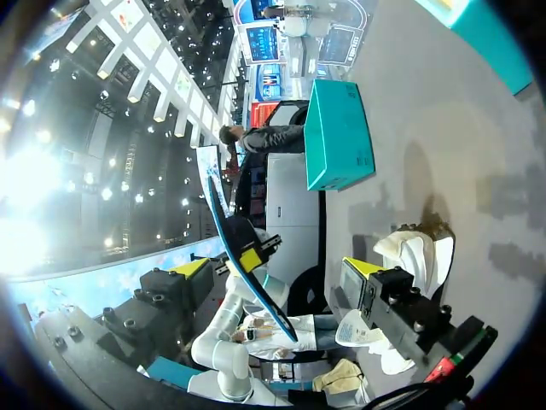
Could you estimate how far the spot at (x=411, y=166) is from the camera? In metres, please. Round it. 0.3
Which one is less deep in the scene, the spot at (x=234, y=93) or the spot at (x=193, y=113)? spot at (x=193, y=113)
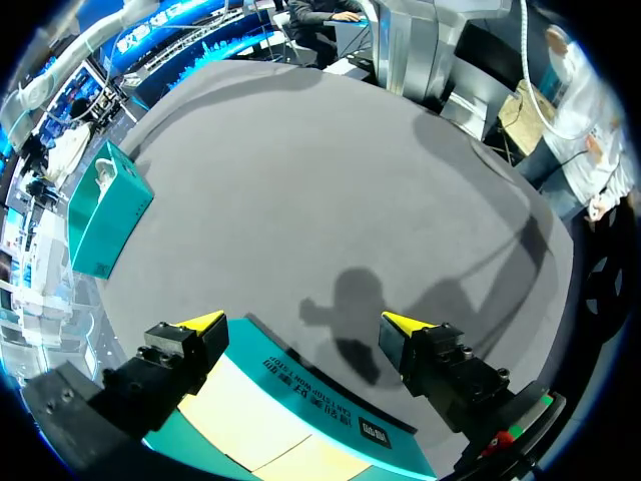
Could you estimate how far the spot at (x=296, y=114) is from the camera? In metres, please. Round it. 0.4
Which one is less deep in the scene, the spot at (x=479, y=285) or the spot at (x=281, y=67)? spot at (x=479, y=285)
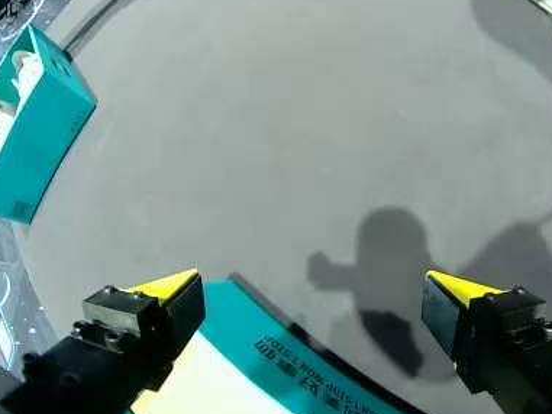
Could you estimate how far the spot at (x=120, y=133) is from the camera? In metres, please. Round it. 0.4
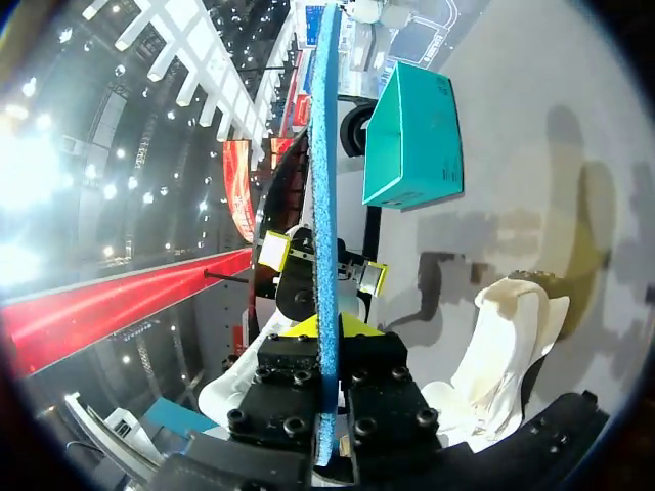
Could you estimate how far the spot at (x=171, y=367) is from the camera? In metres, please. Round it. 4.4
